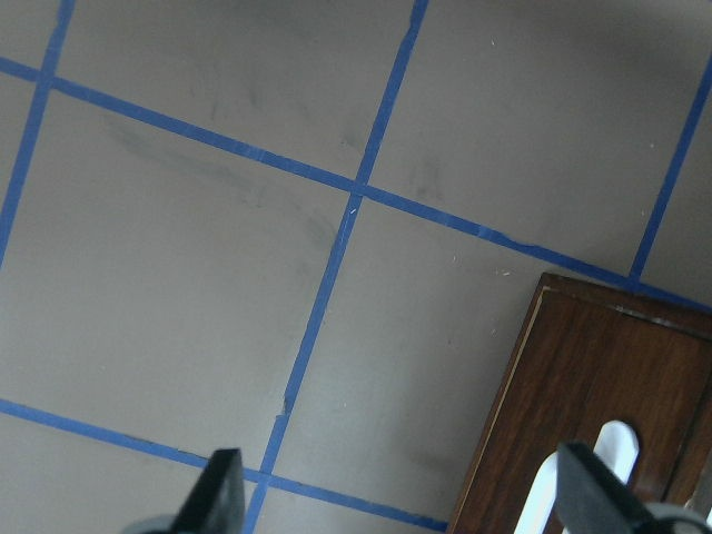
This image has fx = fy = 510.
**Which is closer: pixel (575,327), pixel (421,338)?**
Pixel (575,327)

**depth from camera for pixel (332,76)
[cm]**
38.6 cm

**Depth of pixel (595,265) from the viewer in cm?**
42.1 cm

